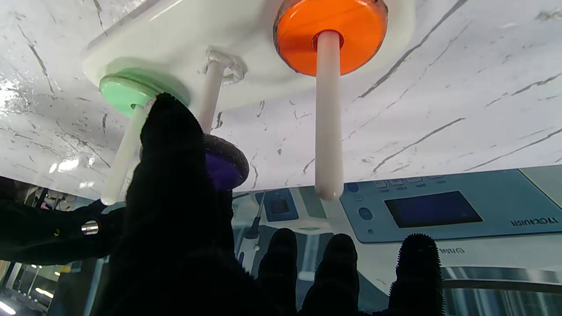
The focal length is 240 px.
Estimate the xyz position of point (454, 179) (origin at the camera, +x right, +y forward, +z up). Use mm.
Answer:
(342, 447, -27)

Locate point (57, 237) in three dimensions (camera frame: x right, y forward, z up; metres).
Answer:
(-0.219, 0.241, -0.074)

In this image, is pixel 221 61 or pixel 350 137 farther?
pixel 350 137

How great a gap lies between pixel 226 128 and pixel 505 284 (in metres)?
0.455

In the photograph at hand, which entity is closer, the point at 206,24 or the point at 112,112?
the point at 206,24

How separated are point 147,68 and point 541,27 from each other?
223 millimetres

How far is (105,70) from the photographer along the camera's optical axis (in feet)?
0.548

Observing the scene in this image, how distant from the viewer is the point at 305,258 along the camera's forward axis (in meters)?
0.509

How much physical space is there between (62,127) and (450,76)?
395 mm

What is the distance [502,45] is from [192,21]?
6.61 inches

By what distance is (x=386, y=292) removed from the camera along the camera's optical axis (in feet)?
1.344

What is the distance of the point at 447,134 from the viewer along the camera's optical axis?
20.7cm

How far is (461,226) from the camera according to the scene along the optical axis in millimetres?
409

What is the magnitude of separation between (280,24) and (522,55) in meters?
0.138

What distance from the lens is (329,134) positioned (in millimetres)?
93

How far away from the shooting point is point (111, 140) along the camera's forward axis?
311 millimetres

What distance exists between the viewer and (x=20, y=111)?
0.877ft

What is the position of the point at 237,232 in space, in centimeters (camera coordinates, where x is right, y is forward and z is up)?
(-9.3, 64.3, -17.9)

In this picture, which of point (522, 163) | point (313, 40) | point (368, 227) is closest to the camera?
point (313, 40)

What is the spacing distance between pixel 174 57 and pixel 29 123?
0.277m

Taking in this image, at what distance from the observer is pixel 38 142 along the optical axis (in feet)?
1.150

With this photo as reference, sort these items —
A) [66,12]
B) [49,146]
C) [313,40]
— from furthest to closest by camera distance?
[49,146] → [66,12] → [313,40]

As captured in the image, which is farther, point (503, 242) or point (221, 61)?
point (503, 242)
